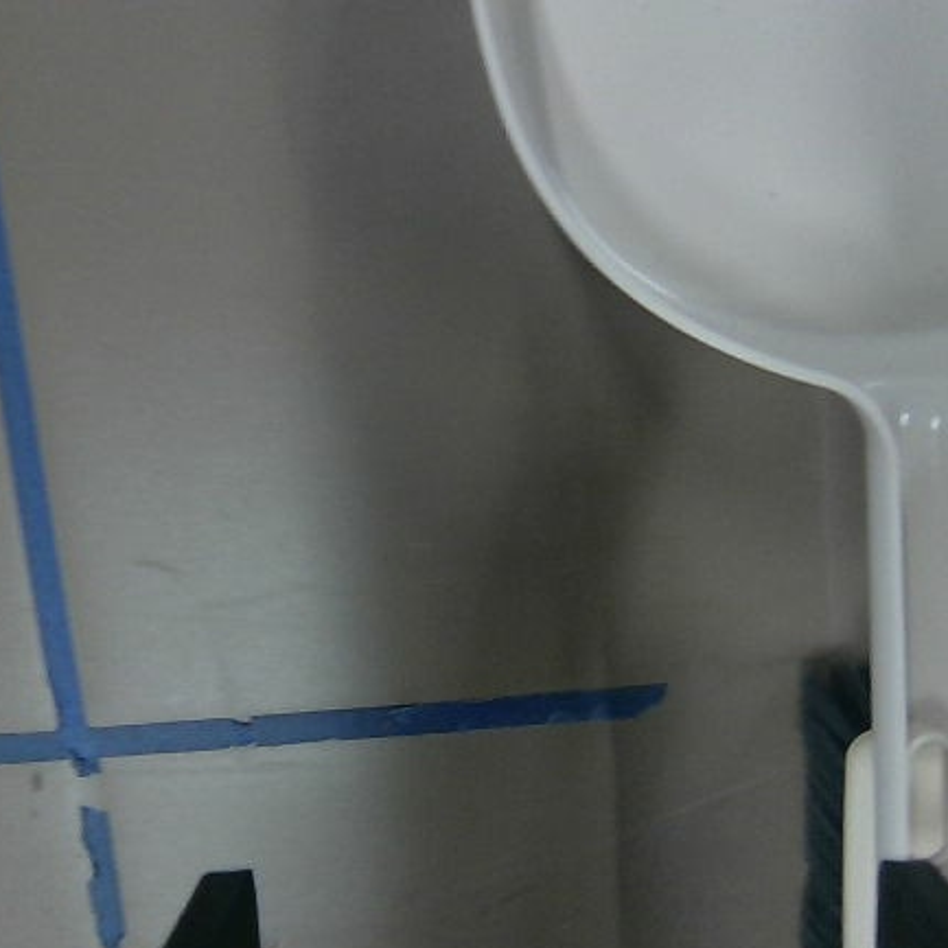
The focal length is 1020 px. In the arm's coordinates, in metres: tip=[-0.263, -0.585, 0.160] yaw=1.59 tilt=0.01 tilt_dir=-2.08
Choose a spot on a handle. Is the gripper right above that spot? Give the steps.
Handle: at (940, 436)
Spot straight below the gripper: (530, 654)
Gap right in the picture ≈ 0.105 m
Gap up in the picture ≈ 0.068 m
Picture right, in the arm's axes = (cos(yaw), sin(yaw)) = (cos(1.59), sin(1.59)) = (-0.019, 1.000)
Picture up, in the arm's axes = (-sin(yaw), cos(yaw)) = (-1.000, -0.019)
Move = gap right × picture right + gap up × picture up = 0.105 × (-0.019, 1.000) + 0.068 × (-1.000, -0.019) = (-0.070, 0.104) m
Goal = tip + move = (-0.263, -0.585) + (-0.070, 0.104) = (-0.333, -0.481) m
Distance to move = √((-0.070)² + 0.104²) = 0.125 m
Lined up (within 0.02 m)? 0.125 ≥ 0.02, so no
